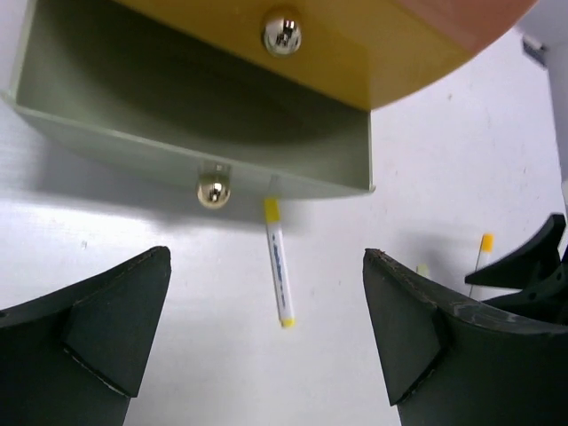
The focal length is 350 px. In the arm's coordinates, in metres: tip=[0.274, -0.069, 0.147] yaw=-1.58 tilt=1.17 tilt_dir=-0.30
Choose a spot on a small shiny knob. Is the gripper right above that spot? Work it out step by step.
Small shiny knob: at (282, 33)
Where the gripper would land: (169, 266)
Error right in the image ≈ 0.004 m
Error up in the image ≈ 0.107 m
Image right, in the arm's axes = (cos(yaw), sin(yaw)) = (cos(-1.58), sin(-1.58)) = (-0.009, -1.000)
Image up, in the arm's axes = (-sin(yaw), cos(yaw)) = (1.000, -0.009)
Move = error right × image right + error up × image up = 0.004 × (-0.009, -1.000) + 0.107 × (1.000, -0.009) = (0.107, -0.005) m
Target = tip + move = (0.274, -0.069) + (0.107, -0.005) = (0.381, -0.074) m
Length of the move = √(0.107² + (-0.005)²) = 0.107 m
Lined up (within 0.02 m)? 0.107 ≥ 0.02, so no
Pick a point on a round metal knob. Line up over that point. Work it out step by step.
Round metal knob: at (214, 188)
Where the gripper would land: (169, 266)
Error right in the image ≈ 0.005 m
Error up in the image ≈ 0.046 m
Image right, in the arm's axes = (cos(yaw), sin(yaw)) = (cos(-1.58), sin(-1.58)) = (-0.009, -1.000)
Image up, in the arm's axes = (-sin(yaw), cos(yaw)) = (1.000, -0.009)
Move = error right × image right + error up × image up = 0.005 × (-0.009, -1.000) + 0.046 × (1.000, -0.009) = (0.046, -0.005) m
Target = tip + move = (0.274, -0.069) + (0.046, -0.005) = (0.320, -0.074) m
Length of the move = √(0.046² + (-0.005)²) = 0.046 m
Lined up before the move (within 0.02 m)? 0.046 ≥ 0.02, so no
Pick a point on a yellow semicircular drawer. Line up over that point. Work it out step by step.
Yellow semicircular drawer: at (367, 52)
Where the gripper would land: (169, 266)
Error right in the image ≈ 0.060 m
Error up in the image ≈ 0.117 m
Image right, in the arm's axes = (cos(yaw), sin(yaw)) = (cos(-1.58), sin(-1.58)) = (-0.009, -1.000)
Image up, in the arm's axes = (-sin(yaw), cos(yaw)) = (1.000, -0.009)
Move = error right × image right + error up × image up = 0.060 × (-0.009, -1.000) + 0.117 × (1.000, -0.009) = (0.116, -0.061) m
Target = tip + move = (0.274, -0.069) + (0.116, -0.061) = (0.390, -0.130) m
Length of the move = √(0.116² + (-0.061)²) = 0.131 m
Lined up before the move (within 0.02 m)? 0.131 ≥ 0.02, so no
